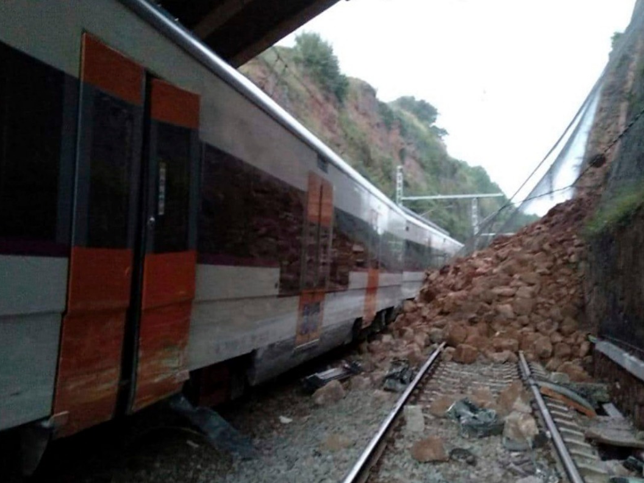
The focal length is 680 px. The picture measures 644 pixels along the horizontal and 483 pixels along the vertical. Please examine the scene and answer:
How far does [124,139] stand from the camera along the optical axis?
386 cm

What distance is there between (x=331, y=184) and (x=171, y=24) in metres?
4.45

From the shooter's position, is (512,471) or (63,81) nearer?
(63,81)

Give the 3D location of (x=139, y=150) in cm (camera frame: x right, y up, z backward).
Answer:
(-107, 53, -402)

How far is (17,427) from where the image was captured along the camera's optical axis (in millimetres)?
3271

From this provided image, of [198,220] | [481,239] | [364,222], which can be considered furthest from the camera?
[481,239]

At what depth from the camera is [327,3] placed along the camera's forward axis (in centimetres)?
1204

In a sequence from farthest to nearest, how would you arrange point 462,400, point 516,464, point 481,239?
point 481,239, point 462,400, point 516,464

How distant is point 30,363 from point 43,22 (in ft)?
5.14

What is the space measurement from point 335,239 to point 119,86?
17.0ft

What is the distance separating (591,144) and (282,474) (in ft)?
40.9

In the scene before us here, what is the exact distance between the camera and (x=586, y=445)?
631cm

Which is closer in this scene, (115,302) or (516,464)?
(115,302)

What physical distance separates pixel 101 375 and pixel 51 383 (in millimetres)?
398

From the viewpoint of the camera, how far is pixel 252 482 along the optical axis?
16.6ft

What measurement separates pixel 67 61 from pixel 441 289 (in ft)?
51.5

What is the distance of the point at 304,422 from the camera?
23.0ft

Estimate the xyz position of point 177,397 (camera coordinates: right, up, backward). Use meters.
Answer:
(-1.00, -1.09, -4.76)

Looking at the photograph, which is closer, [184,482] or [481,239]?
[184,482]

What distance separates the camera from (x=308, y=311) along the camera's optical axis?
301 inches

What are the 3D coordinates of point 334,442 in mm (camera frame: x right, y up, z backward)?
(113, -1802, -6082)

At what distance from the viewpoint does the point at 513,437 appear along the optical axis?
20.8 feet

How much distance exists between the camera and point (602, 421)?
7701 millimetres
